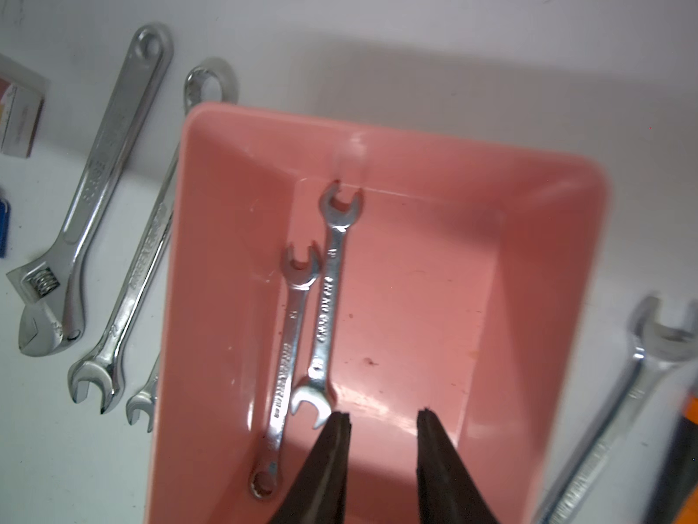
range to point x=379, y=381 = 20 centimeters.
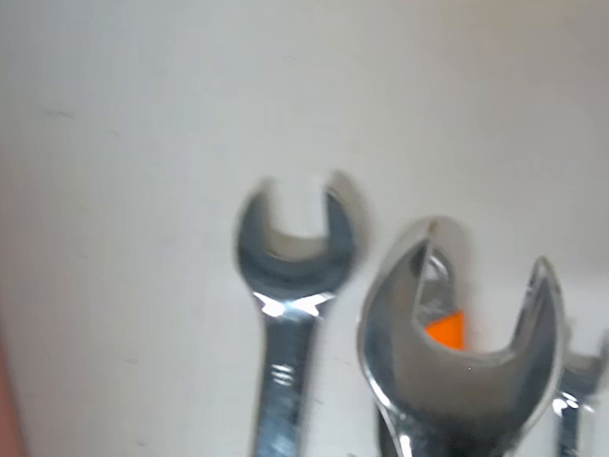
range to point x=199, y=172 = 18 centimeters.
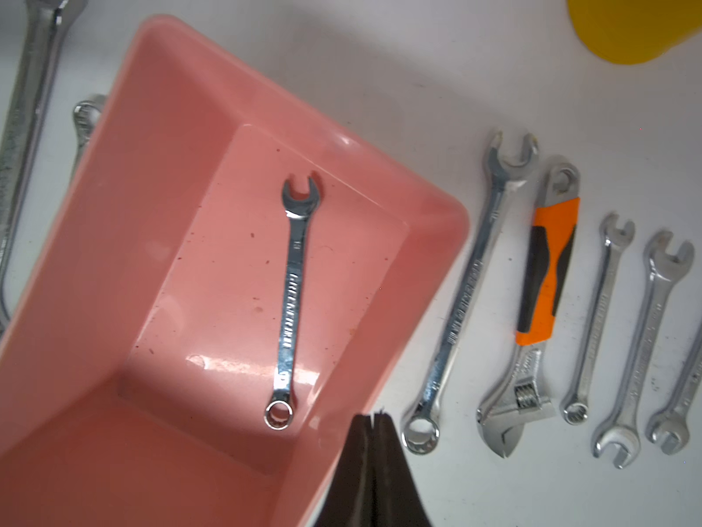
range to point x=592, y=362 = 23 centimeters.
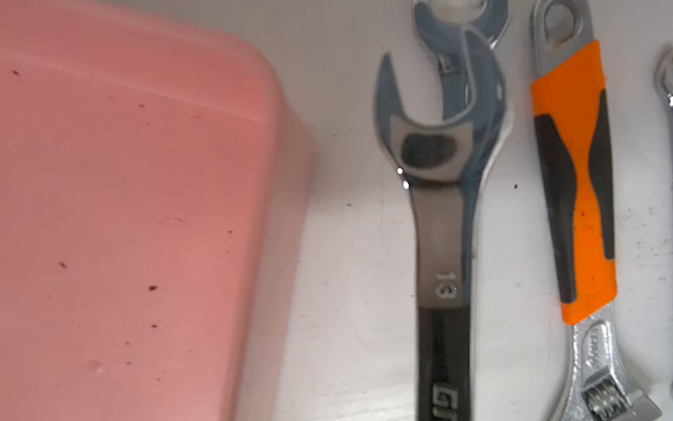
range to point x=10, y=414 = 21 centimeters.
